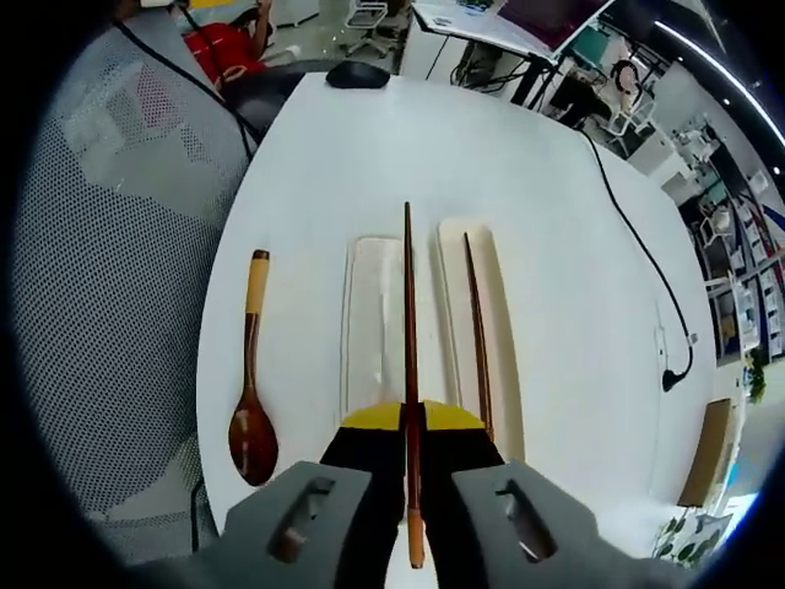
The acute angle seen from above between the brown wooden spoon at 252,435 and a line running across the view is 88°.
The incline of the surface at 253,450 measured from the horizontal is 14°.
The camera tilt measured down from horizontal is 70°.
